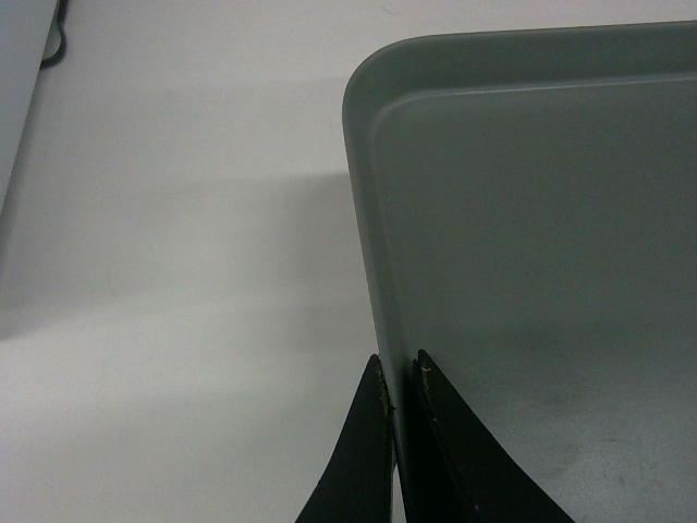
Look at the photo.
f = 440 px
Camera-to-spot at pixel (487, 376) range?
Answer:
about 0.103 meters
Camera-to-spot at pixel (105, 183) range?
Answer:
about 0.207 meters
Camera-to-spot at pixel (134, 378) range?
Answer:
about 0.161 meters
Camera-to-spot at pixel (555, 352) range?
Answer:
about 0.106 meters
